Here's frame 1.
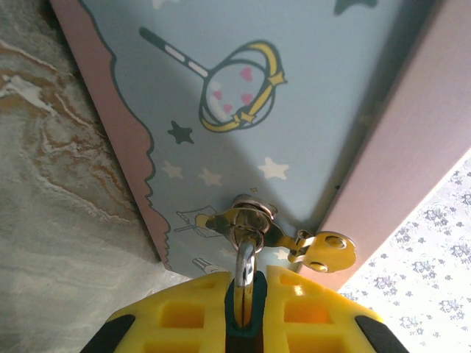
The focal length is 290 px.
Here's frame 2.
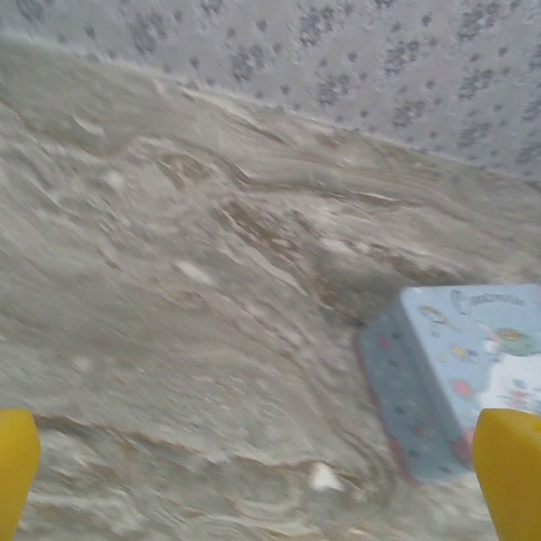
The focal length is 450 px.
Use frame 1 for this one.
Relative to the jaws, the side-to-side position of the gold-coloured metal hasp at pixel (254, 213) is 4 mm to the right.
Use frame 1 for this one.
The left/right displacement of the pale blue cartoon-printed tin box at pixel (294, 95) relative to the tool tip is 10 mm to the right.
